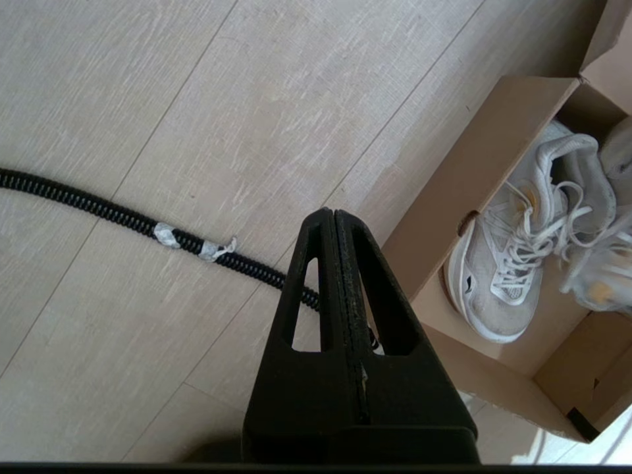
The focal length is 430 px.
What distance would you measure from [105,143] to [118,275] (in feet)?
0.531

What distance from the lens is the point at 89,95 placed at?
438 millimetres

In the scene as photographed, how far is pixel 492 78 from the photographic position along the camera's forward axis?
487mm

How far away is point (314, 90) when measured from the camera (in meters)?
0.466

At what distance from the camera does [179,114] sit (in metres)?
0.457

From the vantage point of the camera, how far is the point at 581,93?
38.3 cm

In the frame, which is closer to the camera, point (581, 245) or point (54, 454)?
point (581, 245)

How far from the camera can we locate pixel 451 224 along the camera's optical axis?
0.429 metres

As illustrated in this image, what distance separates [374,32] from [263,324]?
0.373 metres

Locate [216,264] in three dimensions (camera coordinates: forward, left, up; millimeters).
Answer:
(525, 124, -35)

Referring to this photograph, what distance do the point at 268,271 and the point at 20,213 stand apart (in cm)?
29.5

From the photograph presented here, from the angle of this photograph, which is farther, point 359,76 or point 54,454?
point 54,454

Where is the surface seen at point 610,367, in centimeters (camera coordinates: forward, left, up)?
(56.2, -38.0, -16.9)

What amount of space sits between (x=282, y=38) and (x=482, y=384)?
0.463m

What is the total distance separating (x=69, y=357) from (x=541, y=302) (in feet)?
2.126

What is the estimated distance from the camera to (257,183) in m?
0.495

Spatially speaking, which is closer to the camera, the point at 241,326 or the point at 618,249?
the point at 618,249

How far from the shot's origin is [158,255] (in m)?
0.511

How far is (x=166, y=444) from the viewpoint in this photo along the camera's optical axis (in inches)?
24.38

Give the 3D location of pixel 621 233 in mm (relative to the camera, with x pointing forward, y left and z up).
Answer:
(429, -300, 3)

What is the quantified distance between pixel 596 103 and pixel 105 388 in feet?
2.168
